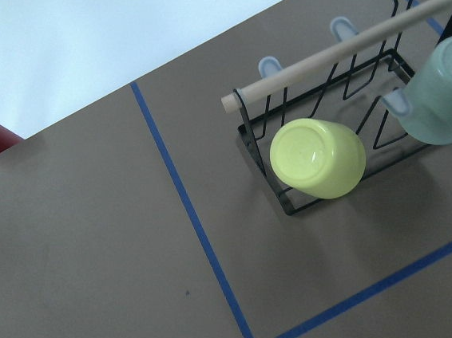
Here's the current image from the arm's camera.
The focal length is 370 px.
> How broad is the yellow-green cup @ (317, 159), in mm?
Roughly 66 mm
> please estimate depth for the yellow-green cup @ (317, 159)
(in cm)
Roughly 30.1 cm
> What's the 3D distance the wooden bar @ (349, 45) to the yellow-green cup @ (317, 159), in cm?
Roughly 9.8 cm
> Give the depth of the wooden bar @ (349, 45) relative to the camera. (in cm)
Roughly 30.6 cm
